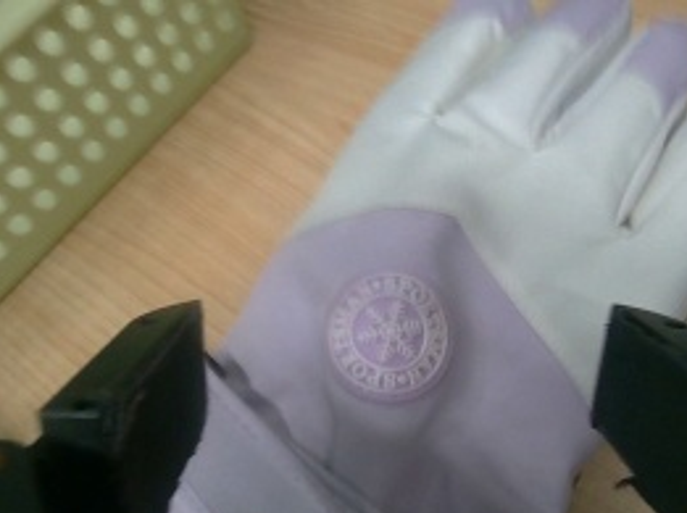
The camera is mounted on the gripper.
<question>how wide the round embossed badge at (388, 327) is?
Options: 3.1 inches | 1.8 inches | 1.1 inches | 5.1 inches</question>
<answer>1.1 inches</answer>
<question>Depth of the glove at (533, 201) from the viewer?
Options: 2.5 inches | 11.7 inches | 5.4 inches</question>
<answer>5.4 inches</answer>
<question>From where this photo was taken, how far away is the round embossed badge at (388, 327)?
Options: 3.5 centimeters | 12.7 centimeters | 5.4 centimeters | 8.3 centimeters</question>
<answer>12.7 centimeters</answer>
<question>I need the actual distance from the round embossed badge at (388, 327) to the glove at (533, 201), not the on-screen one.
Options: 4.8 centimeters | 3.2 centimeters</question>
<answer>4.8 centimeters</answer>
